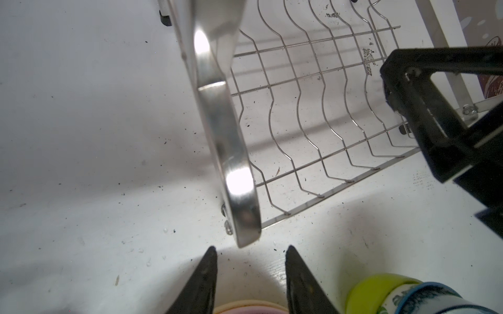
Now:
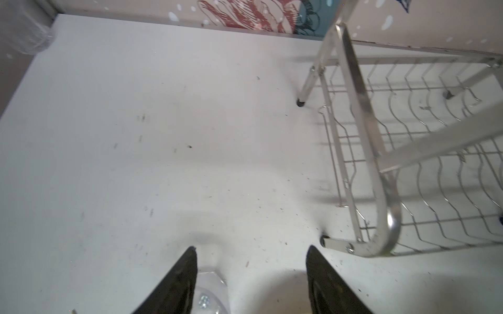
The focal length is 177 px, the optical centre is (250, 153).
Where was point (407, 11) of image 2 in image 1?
out of view
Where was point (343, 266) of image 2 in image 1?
hidden
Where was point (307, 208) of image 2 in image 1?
[199, 174]
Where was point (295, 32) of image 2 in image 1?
out of view
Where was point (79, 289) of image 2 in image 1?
out of view
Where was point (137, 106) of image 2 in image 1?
out of view
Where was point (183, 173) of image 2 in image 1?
out of view
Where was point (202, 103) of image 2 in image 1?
out of view
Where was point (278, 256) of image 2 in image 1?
[165, 252]
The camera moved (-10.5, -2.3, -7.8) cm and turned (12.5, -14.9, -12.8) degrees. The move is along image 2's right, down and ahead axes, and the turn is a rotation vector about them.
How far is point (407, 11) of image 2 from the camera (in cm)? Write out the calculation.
Same point in image 1: out of view, so can't triangulate
Estimated depth: about 37.0 cm
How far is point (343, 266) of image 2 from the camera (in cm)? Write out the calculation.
Same point in image 1: hidden, so can't triangulate
Estimated depth: about 25.7 cm
